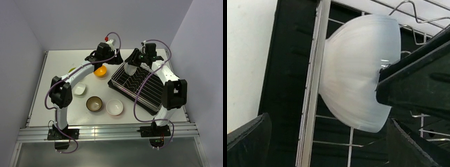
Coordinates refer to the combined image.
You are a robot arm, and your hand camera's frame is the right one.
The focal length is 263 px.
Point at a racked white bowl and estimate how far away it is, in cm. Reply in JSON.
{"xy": [360, 73], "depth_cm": 21.7}
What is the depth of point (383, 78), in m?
0.191
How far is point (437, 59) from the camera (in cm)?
15.0
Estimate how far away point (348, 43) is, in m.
0.227
